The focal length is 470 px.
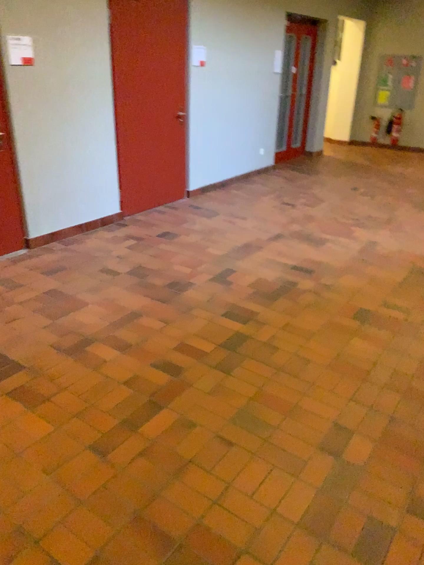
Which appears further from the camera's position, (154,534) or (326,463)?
(326,463)

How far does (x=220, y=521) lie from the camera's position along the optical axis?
1.73 metres

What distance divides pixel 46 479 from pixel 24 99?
10.2 ft

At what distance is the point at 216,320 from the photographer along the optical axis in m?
3.08

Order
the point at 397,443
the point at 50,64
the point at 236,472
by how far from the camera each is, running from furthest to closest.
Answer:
the point at 50,64 > the point at 397,443 > the point at 236,472

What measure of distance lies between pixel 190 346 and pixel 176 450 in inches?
32.5

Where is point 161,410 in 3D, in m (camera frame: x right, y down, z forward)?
(-0.24, 0.65, 2.28)

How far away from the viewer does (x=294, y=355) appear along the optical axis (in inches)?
107

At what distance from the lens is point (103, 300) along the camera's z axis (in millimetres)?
3307

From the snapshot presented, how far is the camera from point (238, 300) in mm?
3334

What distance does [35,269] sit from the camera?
3.78m

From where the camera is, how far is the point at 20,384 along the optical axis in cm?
244

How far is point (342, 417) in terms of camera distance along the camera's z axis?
225 cm

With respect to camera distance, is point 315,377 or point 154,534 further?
point 315,377

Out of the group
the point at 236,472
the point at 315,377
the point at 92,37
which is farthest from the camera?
the point at 92,37

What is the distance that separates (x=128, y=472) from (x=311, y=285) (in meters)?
2.12

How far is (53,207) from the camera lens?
432cm

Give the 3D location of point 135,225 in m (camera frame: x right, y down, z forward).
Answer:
(-0.78, -0.53, 4.83)

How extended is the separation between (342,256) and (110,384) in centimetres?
249

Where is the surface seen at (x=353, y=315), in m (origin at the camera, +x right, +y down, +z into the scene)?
(0.95, 0.26, 3.14)

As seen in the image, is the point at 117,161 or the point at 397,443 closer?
the point at 397,443

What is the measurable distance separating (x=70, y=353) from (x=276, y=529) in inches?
59.9

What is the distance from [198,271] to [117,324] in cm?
99
